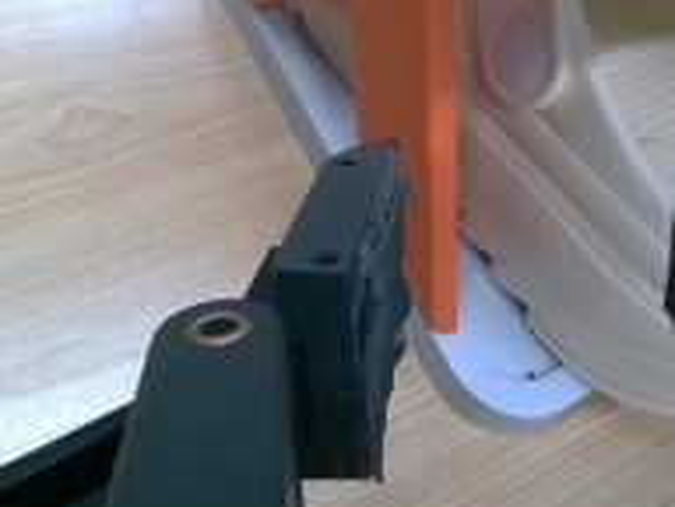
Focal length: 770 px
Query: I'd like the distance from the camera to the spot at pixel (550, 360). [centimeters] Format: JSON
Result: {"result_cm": 19.3}
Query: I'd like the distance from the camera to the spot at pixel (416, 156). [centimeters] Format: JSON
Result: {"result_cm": 16.6}
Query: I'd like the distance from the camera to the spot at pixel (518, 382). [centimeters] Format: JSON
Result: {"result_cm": 18.8}
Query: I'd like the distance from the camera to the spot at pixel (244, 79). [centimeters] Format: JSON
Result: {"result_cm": 22.3}
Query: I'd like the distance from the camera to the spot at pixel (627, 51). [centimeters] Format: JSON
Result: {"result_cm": 20.6}
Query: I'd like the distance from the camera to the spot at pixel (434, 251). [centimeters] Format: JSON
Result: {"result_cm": 17.3}
